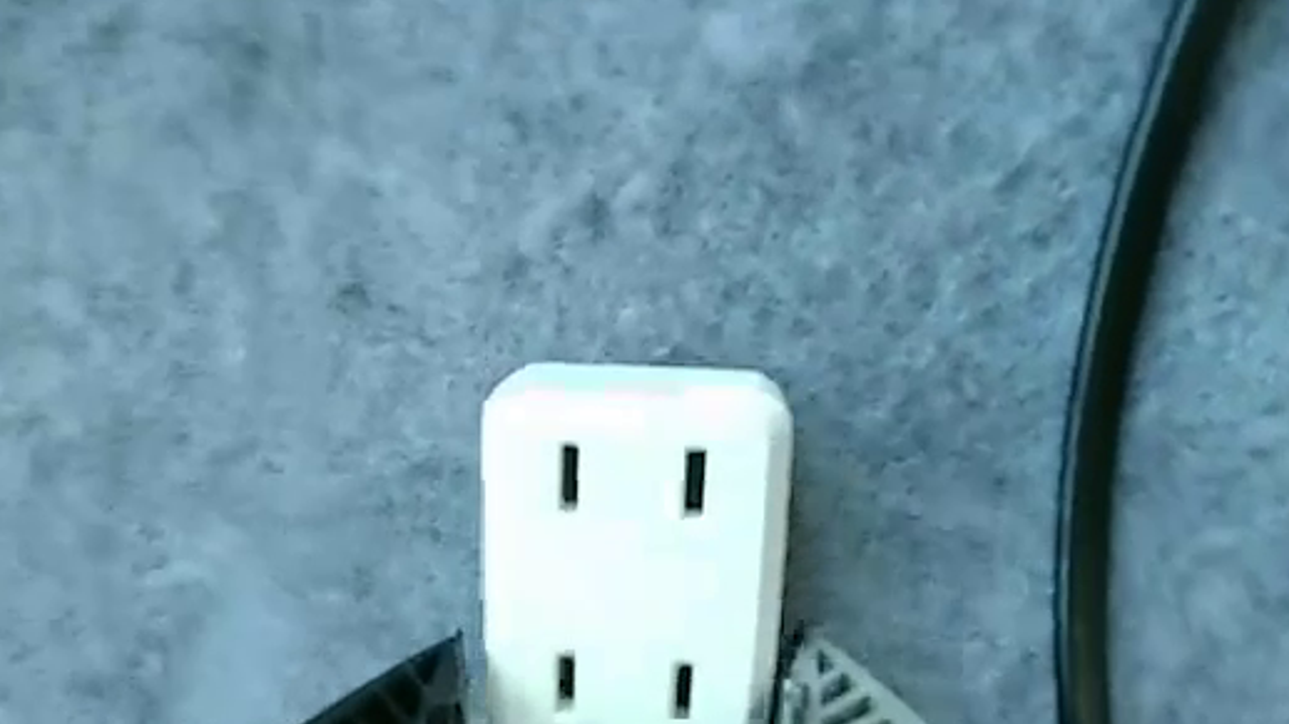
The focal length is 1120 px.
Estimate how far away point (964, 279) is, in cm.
11.4
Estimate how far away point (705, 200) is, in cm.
11.9
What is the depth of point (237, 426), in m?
0.14
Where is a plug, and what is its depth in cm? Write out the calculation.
Location: (633, 481)
Opposite edges: (485, 618), (781, 627)
Span in pixels = sqrt((781 - 485)^2 + (627 - 618)^2) = 296 px
Real span ≈ 3.0 cm
Depth = focal length * real span / span in pixels = 1120 * 3.0 / 296 = 11.4 cm
